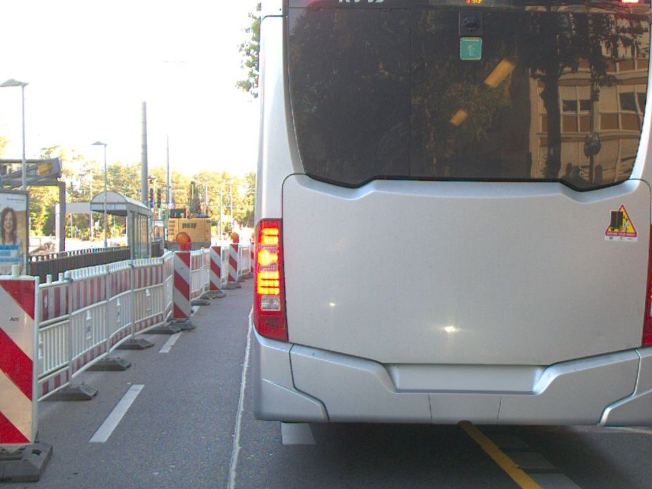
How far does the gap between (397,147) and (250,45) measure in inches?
1468

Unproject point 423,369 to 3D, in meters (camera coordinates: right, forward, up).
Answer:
(0.57, 6.31, -0.69)

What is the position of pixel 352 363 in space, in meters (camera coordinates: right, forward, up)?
(0.15, 6.26, -0.65)

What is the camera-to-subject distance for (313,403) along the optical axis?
625 centimetres

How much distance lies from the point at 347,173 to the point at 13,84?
1919 cm

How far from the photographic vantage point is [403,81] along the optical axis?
625 cm

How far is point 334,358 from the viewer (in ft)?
20.7

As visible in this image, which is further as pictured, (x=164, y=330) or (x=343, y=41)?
(x=164, y=330)

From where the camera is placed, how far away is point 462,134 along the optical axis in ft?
20.5

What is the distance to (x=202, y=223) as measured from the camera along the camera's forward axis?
63360mm

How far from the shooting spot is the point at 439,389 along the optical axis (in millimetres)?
6255

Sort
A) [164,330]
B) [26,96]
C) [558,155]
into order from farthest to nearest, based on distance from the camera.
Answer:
[26,96] > [164,330] > [558,155]

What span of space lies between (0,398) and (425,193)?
9.86 ft

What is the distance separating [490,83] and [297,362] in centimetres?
191

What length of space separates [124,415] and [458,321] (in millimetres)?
3639

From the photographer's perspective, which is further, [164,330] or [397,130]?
[164,330]

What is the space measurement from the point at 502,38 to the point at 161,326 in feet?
36.1

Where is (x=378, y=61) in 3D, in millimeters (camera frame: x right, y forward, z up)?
(310, 6271, 1017)

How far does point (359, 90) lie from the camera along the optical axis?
20.4 feet

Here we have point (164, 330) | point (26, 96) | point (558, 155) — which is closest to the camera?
point (558, 155)

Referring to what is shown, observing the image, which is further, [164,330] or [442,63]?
[164,330]

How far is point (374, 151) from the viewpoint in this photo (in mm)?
6257

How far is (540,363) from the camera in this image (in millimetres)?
6277
